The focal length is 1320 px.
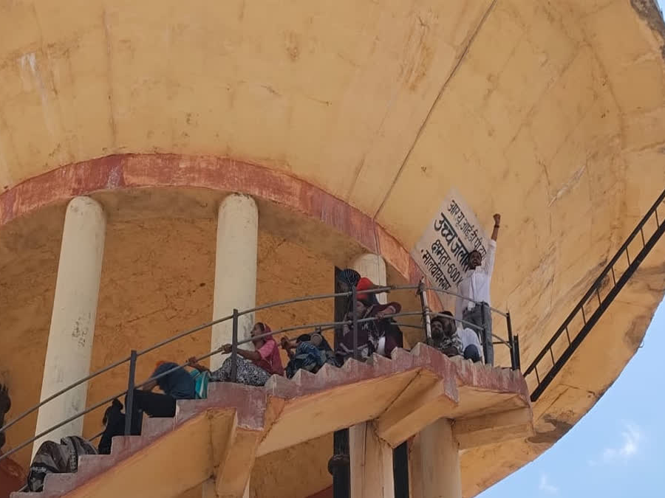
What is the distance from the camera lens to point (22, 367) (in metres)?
17.6

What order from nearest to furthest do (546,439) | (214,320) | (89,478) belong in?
(89,478) → (214,320) → (546,439)

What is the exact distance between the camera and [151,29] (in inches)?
552

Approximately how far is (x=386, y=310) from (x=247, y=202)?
2.18m

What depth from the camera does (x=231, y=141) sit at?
14.6 meters

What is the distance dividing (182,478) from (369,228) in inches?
168

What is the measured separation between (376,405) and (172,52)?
4381mm

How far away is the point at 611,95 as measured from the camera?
16.3m

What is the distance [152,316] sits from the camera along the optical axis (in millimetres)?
17576

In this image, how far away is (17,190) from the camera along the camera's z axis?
1471 centimetres

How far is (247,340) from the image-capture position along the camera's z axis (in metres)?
11.5

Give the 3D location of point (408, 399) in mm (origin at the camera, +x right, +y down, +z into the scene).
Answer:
(760, 1512, 13192)

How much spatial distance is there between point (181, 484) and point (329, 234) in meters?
3.77

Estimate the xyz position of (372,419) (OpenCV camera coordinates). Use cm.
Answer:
(41, 178, 1370)

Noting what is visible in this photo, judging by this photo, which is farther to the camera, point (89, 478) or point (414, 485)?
point (414, 485)

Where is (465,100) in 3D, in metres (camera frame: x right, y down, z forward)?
(1.53, -1.71, 15.11)

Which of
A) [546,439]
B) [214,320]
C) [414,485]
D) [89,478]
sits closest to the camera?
[89,478]

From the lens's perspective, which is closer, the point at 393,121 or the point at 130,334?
the point at 393,121

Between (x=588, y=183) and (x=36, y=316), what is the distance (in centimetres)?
723

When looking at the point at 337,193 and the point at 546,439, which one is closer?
the point at 337,193

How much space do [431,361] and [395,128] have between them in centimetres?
343

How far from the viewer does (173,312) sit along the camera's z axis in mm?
17540

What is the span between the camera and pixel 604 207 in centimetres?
1741
